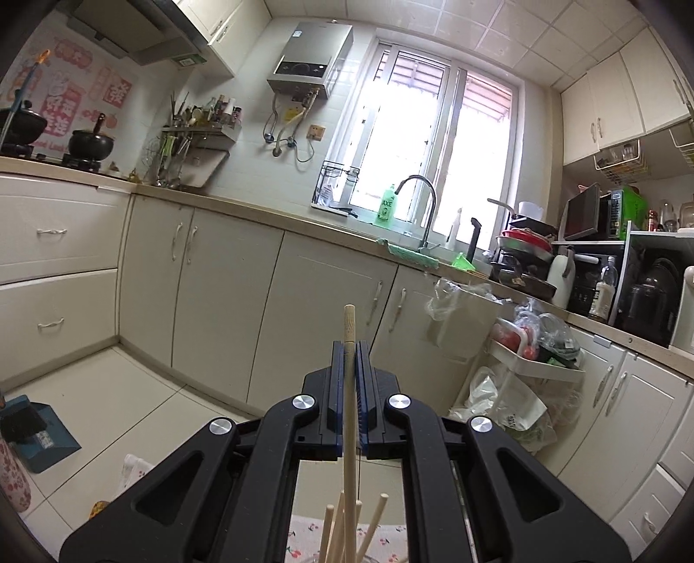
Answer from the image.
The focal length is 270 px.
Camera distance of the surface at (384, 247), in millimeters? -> 801 mm
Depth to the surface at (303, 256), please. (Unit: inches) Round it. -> 33 in
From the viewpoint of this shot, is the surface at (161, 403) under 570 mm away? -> no
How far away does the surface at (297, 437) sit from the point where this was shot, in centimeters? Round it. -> 7 cm
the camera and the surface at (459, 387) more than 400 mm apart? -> yes
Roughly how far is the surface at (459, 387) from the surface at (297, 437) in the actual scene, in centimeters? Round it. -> 90 cm
